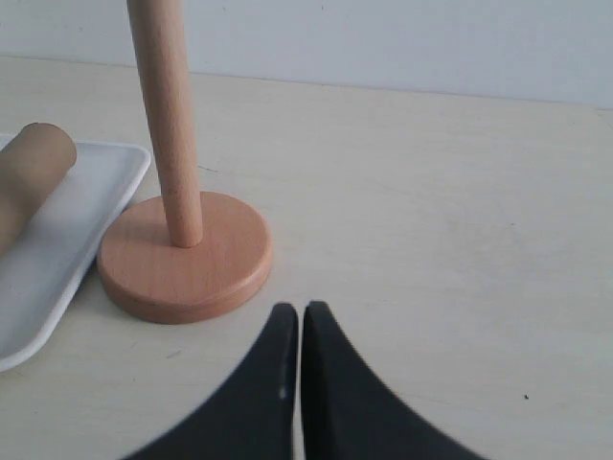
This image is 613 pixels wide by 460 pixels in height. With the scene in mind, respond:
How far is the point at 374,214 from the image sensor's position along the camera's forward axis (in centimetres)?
42.7

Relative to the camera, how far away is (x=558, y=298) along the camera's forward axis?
0.357m

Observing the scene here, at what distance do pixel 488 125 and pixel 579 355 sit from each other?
1.088ft

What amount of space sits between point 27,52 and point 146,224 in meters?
0.457

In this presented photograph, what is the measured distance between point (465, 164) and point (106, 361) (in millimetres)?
387

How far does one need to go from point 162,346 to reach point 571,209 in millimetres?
381

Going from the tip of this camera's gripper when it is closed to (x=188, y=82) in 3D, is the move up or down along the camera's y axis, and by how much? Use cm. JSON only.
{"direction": "up", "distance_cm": 10.5}

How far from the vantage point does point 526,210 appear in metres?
0.443

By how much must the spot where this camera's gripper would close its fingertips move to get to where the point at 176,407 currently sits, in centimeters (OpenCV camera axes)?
(-7.4, 8.2, 15.4)

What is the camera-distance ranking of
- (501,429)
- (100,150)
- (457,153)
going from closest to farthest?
(501,429) < (100,150) < (457,153)

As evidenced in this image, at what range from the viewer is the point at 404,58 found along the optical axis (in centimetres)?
61.7

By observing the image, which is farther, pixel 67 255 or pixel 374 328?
pixel 67 255

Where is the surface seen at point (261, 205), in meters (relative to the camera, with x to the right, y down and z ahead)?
(-0.039, -0.005, 0.429)

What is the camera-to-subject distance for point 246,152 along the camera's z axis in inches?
19.71

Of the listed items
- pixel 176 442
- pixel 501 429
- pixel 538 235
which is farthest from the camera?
pixel 538 235

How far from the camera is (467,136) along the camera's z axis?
21.71 inches

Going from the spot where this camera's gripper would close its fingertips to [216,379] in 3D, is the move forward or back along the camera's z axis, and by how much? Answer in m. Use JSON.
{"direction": "forward", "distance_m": 0.170}

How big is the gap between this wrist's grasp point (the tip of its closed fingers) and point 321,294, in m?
0.230

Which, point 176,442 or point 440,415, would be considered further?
point 440,415

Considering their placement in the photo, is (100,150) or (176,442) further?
(100,150)

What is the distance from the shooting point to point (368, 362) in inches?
11.97

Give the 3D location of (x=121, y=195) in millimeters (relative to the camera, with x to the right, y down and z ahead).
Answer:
(-161, -13, 415)

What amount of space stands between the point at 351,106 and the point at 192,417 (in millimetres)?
560

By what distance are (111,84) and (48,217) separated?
275 mm

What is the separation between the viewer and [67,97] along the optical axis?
22.79 inches

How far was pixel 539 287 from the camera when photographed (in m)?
0.365

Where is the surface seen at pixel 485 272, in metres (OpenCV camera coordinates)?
(0.142, 0.049, 0.375)
